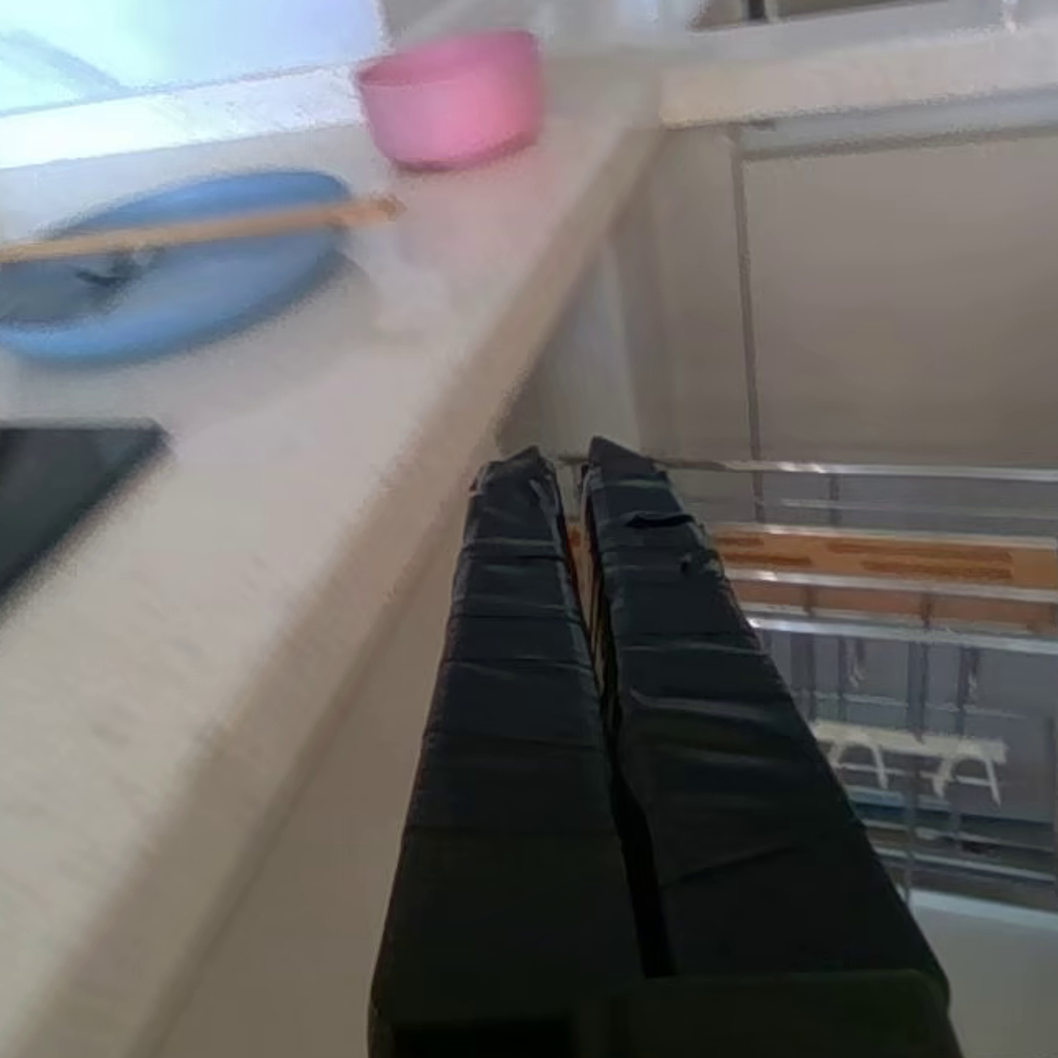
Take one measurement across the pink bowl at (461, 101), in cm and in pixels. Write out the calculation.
Actual span ~ 11.0 cm
Edge pixels: (365, 119), (544, 86)
Span in the image = sqrt((544 - 365)**2 + (119 - 86)**2) = 182 px
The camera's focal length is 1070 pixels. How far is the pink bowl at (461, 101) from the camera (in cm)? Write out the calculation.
Depth = focal length * actual span / span in the image = 1070 * 11.0 / 182 = 64.7 cm
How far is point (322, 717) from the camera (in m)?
0.32
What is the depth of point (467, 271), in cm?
50.2
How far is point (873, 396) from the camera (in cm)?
83.9
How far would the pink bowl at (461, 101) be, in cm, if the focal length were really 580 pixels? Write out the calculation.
Depth = focal length * actual span / span in the image = 580 * 11.0 / 182 = 35.1 cm
